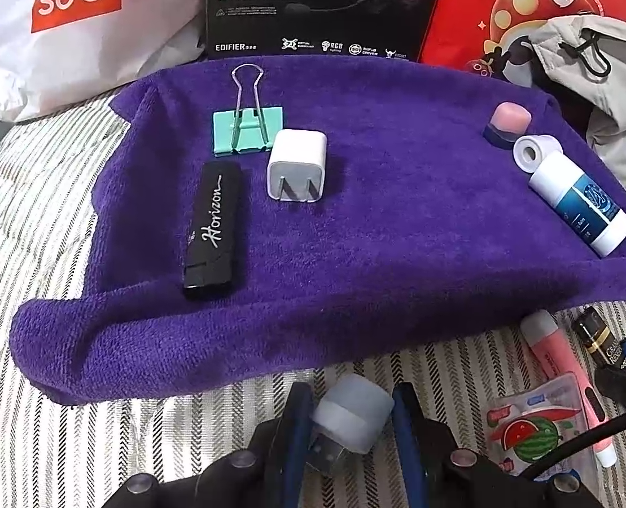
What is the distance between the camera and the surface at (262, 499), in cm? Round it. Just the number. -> 6
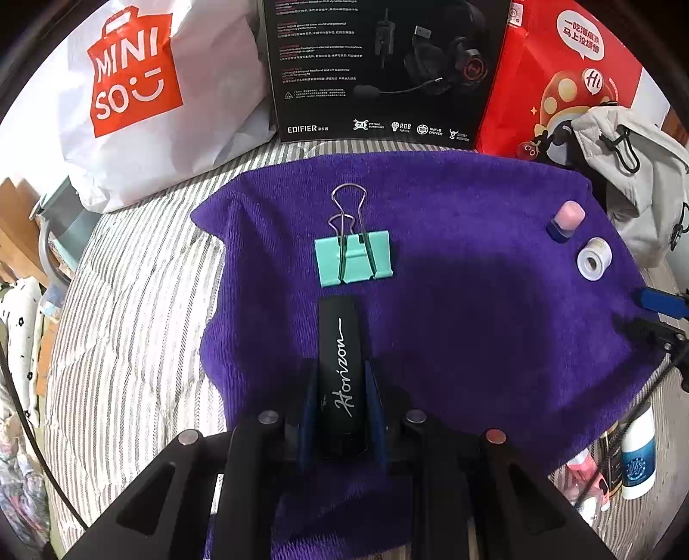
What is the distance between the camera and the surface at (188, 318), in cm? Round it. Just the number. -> 15
